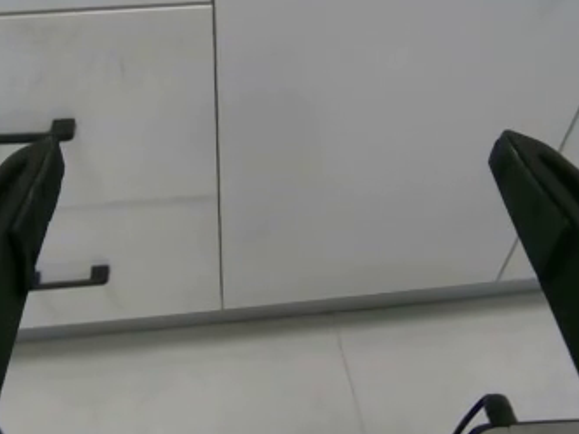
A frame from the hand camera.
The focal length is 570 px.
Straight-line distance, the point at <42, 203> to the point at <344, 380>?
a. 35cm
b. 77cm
b.
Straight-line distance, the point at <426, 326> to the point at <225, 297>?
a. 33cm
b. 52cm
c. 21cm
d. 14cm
a.
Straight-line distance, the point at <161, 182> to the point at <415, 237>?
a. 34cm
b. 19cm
a.
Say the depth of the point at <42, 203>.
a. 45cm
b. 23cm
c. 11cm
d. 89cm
c.
